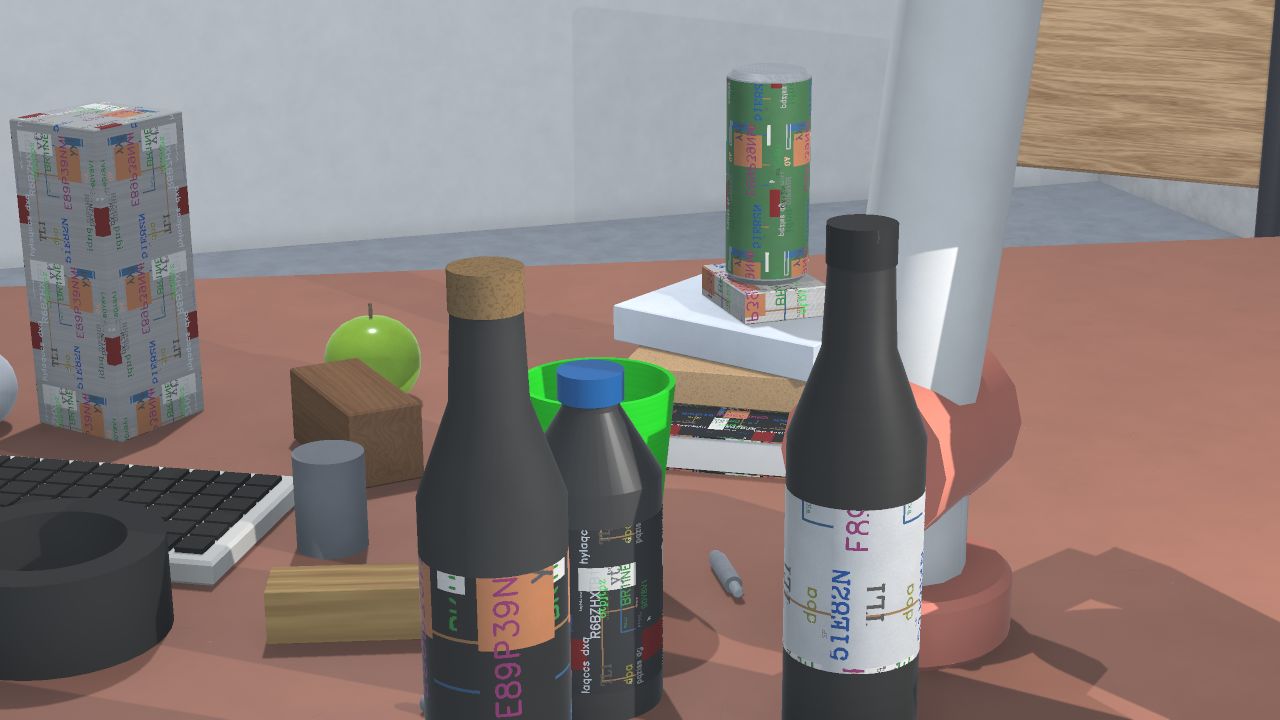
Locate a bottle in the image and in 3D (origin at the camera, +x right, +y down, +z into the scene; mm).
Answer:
[855, 498], at (90, 58, 831)

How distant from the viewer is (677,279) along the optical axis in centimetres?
162.6

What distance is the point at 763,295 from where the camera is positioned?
4.105 feet

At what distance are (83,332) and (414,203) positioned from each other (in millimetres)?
3268

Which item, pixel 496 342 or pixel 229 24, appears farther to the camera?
pixel 229 24

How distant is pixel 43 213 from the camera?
1.241m

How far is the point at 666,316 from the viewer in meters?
1.275

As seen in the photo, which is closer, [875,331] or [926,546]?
[875,331]

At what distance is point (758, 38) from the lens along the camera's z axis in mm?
4637

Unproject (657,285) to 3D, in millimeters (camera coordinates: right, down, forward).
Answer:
(14, -60, 1609)

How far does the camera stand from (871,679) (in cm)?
85.6

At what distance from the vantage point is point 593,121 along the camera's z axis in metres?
4.571

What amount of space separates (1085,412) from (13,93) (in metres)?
3.329

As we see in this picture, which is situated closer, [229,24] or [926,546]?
[926,546]

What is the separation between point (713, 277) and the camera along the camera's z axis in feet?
4.256

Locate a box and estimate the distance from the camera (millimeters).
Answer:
[108,267], 1225 millimeters

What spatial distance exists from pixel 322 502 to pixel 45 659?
0.181 meters

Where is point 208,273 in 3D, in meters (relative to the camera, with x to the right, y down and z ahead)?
(-0.910, -0.182, 4.213)

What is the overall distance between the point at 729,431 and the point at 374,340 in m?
0.250
